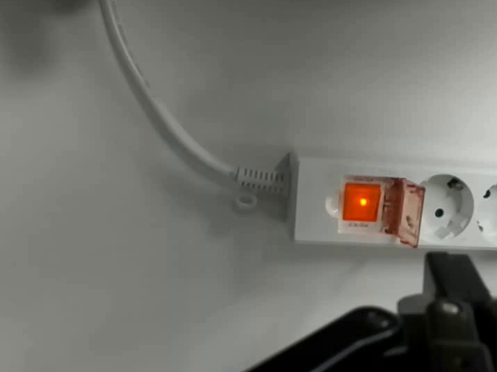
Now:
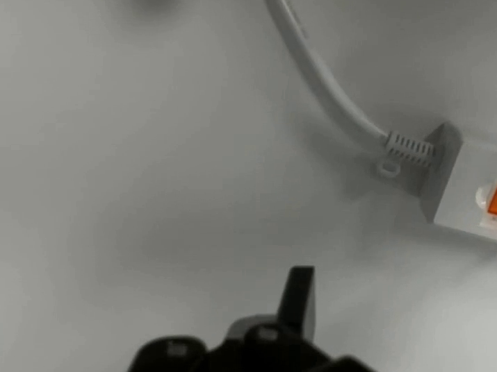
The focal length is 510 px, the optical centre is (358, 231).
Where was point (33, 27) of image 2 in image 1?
out of view
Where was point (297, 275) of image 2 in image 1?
on the gripper
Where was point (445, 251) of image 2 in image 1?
[323, 267]
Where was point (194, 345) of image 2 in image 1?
on the gripper
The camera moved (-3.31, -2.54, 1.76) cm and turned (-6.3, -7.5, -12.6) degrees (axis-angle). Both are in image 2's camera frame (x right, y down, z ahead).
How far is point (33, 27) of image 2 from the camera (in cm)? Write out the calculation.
Same point in image 1: out of view, so can't triangulate
Depth by eye ≈ 25.5 cm
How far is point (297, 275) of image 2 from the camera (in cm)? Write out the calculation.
Same point in image 1: it moves with the camera, so can't triangulate
Depth by eye ≈ 14.6 cm
